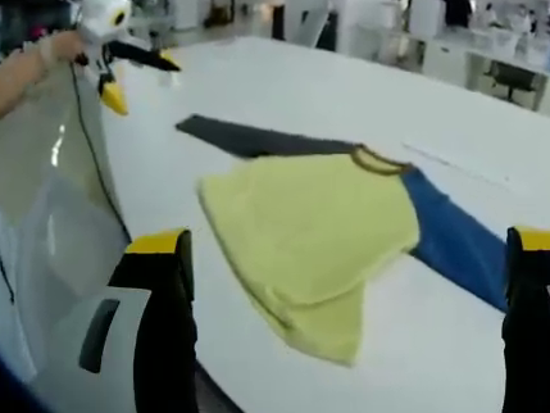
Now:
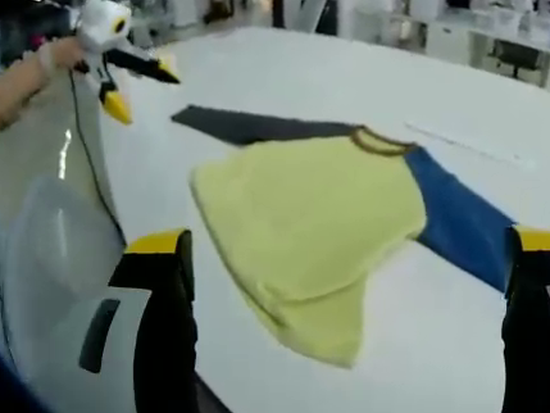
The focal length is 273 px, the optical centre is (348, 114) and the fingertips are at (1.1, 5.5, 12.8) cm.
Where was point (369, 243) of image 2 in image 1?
[367, 255]
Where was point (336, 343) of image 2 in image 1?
[338, 343]
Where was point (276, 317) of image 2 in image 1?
[283, 320]
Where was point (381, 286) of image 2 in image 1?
[378, 295]
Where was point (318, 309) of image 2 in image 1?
[322, 313]
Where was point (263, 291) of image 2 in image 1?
[271, 296]
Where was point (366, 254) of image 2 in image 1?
[363, 265]
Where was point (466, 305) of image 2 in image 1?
[457, 315]
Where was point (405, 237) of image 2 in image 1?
[400, 251]
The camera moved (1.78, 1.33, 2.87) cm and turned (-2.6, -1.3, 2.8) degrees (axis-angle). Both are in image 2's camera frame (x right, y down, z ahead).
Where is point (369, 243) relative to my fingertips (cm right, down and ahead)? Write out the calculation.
Match in image 1: (367, 255)
Lens distortion: too large to triangulate
Estimated depth: about 31.1 cm
Right of the camera: about 2.7 cm
Down from the camera: about 15.9 cm
From the fingertips = (right, down, depth) - fingertips = (2.7, 15.9, 31.1) - (1.1, 5.5, 12.8) = (1.6, 10.4, 18.3) cm
Between the fingers? no
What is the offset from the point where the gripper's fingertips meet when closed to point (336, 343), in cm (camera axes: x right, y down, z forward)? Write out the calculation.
Match in image 1: (338, 343)
Lens distortion: too large to triangulate
Estimated depth: about 19.4 cm
Right of the camera: about -1.1 cm
Down from the camera: about 22.0 cm
From the fingertips = (right, down, depth) - fingertips = (-1.1, 22.0, 19.4) - (1.1, 5.5, 12.8) = (-2.2, 16.5, 6.6) cm
Between the fingers? no
